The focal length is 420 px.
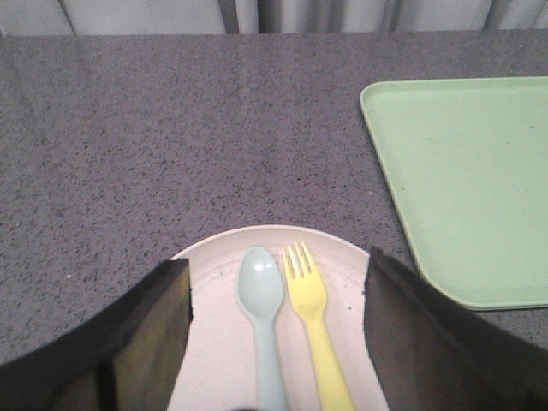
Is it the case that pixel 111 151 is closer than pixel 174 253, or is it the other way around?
pixel 174 253

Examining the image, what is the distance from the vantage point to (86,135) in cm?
41.1

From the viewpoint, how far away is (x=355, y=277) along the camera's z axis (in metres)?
0.297

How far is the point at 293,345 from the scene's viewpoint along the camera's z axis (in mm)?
273

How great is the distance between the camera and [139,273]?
308 mm

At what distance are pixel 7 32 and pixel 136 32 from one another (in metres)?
0.162

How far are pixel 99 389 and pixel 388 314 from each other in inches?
2.58

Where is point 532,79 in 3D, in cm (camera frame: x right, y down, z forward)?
(28.1, -11.7, 46.2)

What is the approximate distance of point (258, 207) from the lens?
35.3 centimetres

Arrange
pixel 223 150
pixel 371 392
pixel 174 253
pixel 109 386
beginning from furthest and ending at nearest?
pixel 223 150
pixel 174 253
pixel 371 392
pixel 109 386

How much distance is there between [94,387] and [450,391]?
0.193 ft

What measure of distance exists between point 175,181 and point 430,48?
0.371 m

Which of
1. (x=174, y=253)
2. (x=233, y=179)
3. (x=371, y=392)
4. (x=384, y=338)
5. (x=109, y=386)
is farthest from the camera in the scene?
(x=233, y=179)

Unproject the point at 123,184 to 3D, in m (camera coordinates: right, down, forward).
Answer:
(-0.131, -0.002, 0.367)

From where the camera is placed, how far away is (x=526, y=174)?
14.73 inches

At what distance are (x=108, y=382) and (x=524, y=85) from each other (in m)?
0.517

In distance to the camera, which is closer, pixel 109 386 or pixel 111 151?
pixel 109 386

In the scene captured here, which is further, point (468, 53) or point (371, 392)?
point (468, 53)

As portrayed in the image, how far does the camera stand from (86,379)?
0.062 metres

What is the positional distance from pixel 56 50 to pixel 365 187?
1.361ft

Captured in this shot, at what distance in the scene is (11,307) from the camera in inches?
11.32

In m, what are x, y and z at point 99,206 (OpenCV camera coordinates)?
(-0.145, 0.017, 0.350)

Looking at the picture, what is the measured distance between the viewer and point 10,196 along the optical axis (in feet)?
1.169
